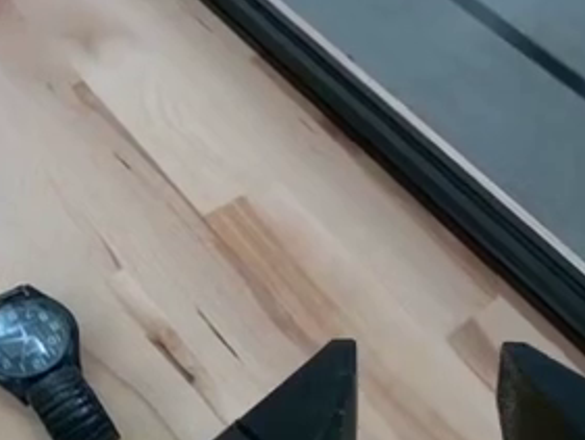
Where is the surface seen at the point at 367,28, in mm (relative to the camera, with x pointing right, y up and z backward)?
(216, 539, -1928)

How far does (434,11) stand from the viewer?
201.9 cm

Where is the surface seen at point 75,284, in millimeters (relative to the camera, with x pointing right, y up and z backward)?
(-91, -28, -298)

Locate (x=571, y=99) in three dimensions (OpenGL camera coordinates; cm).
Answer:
(77.7, 33.6, -182.6)

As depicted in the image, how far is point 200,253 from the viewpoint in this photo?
1.029ft

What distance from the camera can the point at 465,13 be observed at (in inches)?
80.21

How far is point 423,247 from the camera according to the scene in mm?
328

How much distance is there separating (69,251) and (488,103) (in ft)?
5.330

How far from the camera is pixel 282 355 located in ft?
0.932

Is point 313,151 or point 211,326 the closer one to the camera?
point 211,326

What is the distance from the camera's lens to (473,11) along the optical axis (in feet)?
6.698

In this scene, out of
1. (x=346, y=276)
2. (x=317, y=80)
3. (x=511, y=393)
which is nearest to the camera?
(x=511, y=393)

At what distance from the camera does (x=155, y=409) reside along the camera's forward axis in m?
0.265

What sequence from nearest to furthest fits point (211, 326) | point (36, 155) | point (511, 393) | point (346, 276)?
point (511, 393) < point (211, 326) < point (346, 276) < point (36, 155)

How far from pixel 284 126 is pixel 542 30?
189.9 centimetres

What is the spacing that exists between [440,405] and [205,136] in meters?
0.182

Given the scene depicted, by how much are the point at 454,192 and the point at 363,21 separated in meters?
1.711

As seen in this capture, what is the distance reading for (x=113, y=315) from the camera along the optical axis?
0.289 m

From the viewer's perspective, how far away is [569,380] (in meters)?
0.084

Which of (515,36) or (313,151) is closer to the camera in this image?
(313,151)

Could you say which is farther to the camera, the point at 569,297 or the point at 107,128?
the point at 107,128

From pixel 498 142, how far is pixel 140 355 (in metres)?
1.541

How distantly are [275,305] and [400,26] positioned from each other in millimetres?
1786
